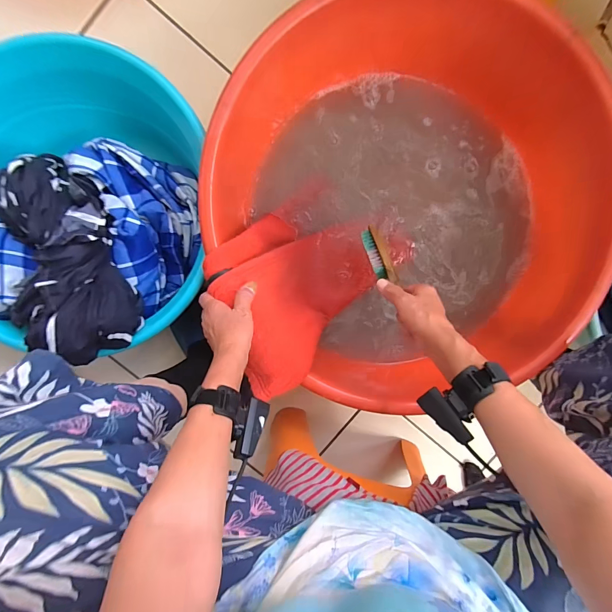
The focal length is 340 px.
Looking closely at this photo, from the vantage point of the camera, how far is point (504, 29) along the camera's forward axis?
1.824 feet

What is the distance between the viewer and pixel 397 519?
14.32 inches

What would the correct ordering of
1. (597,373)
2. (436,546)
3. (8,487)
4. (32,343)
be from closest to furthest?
1. (8,487)
2. (436,546)
3. (597,373)
4. (32,343)

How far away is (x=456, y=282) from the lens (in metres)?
0.69

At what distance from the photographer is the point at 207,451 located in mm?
321

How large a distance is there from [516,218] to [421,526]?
595mm

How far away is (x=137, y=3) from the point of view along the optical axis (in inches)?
28.78

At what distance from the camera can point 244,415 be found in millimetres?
403

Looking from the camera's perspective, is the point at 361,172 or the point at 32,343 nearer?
the point at 32,343

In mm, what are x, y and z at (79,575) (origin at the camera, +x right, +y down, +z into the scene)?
(-180, 214, 261)

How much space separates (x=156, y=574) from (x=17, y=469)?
14.2 cm

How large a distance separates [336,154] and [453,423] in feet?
1.73

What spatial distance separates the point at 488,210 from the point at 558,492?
0.55 metres

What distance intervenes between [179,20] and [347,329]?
27.40 inches

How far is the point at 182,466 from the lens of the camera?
0.984 ft

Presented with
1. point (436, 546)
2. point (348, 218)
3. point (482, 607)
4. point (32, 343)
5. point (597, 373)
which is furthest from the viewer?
point (348, 218)

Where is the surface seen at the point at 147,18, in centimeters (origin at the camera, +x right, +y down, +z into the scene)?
(-31.3, -56.4, 73.4)

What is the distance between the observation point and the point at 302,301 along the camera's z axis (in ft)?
2.14

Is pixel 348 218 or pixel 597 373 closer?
pixel 597 373

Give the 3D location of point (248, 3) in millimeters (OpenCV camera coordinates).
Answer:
(-114, -607, 749)

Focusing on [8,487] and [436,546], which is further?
[436,546]

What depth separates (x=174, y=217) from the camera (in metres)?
0.65

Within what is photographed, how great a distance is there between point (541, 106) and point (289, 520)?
74.9 centimetres
